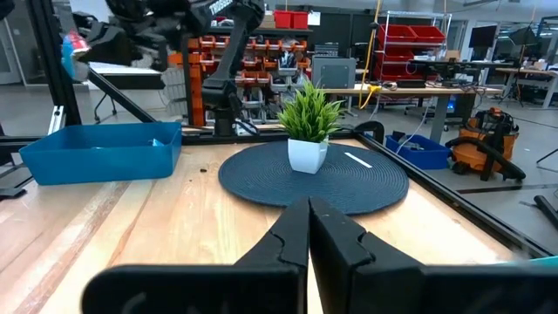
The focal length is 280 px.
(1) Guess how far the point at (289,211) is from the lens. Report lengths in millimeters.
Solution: It's 89 mm away.
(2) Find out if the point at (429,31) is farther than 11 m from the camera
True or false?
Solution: false
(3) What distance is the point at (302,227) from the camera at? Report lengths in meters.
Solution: That's 0.077 m.
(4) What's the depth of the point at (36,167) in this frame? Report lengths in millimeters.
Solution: Roughly 489 mm from the viewpoint.
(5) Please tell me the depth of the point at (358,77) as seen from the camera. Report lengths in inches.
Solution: I'd estimate 121.3 in.
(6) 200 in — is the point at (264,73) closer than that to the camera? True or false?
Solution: true
